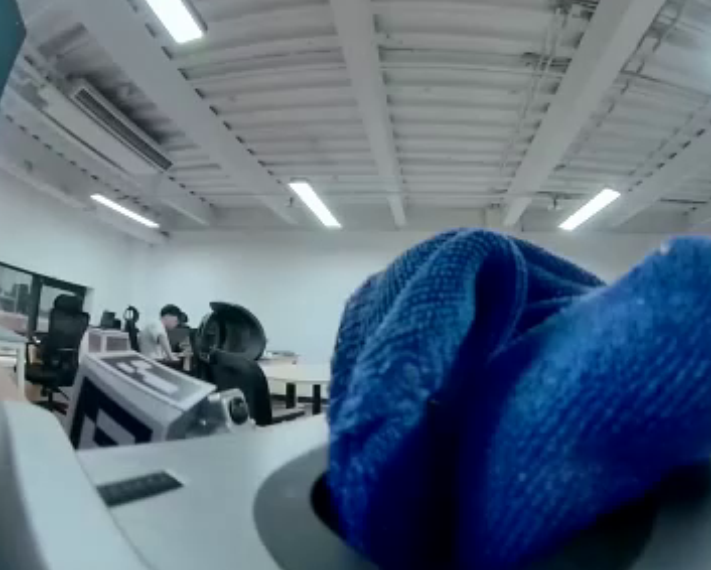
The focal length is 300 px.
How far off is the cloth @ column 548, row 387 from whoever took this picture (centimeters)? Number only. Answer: 7
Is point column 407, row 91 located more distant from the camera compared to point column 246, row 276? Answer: No.
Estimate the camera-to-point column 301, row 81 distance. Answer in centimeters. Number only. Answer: 215
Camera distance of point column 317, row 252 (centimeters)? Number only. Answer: 408
